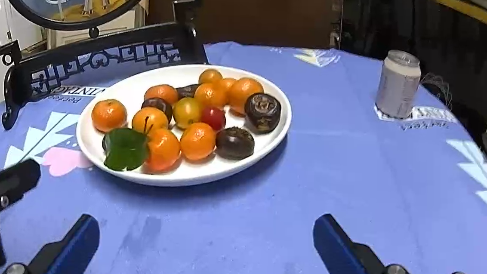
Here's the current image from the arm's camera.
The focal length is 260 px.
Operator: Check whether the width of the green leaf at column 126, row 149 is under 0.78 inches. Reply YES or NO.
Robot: NO
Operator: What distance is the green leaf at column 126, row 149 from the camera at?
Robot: 21.5 centimeters from the camera.
